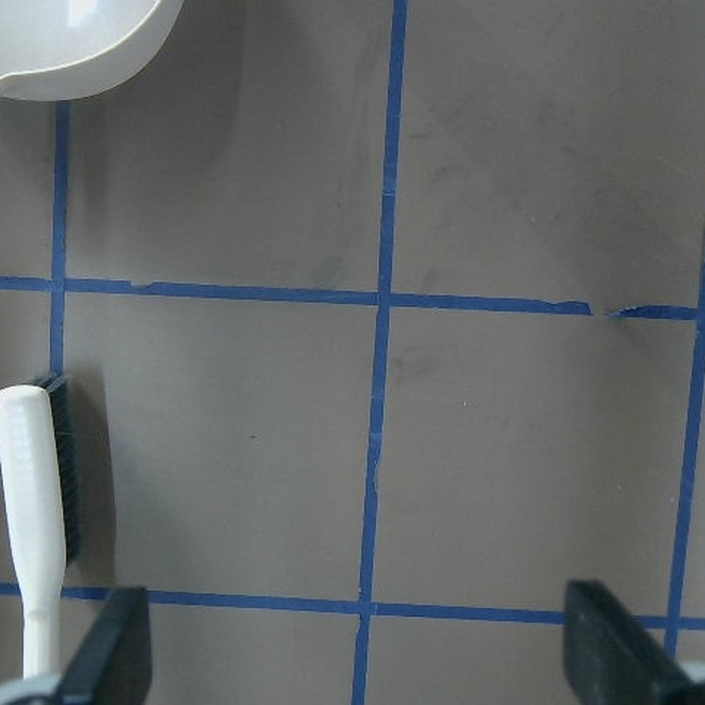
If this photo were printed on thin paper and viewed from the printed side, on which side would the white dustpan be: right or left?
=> left
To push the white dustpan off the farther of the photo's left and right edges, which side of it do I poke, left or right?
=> left
